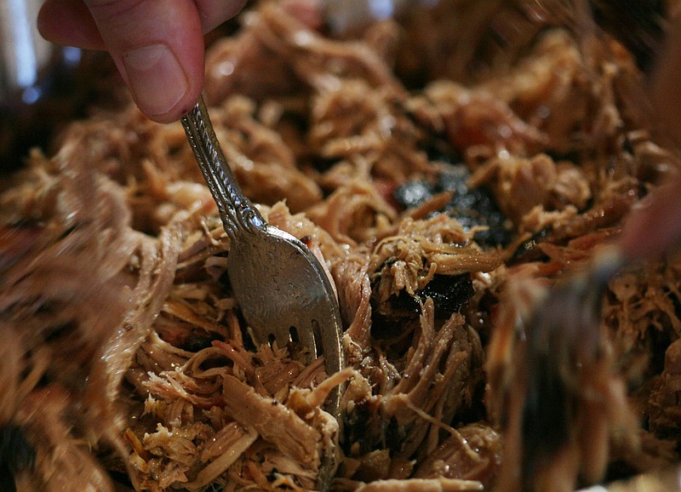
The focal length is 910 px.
1. I need the actual distance from the metal fork at <269, 263> to the surface at <649, 245>, not the on-screen one.
8.6 cm
2. Where along the depth axis is the metal fork at <269, 263>, counting from the camera?
20.7 cm
3. Along the viewing direction, how far away is the surface at <70, 271>?
20.6 cm
4. Say the depth of the surface at <563, 389>.
16.1 cm
5. How far from the camera would you say the surface at <649, 245> is?
15.4 cm
6. what depth is the surface at <575, 195> at
25.5 cm
7. Report the point-to-point distance between the surface at <575, 195> and the surface at <563, 389>.
10.5 cm
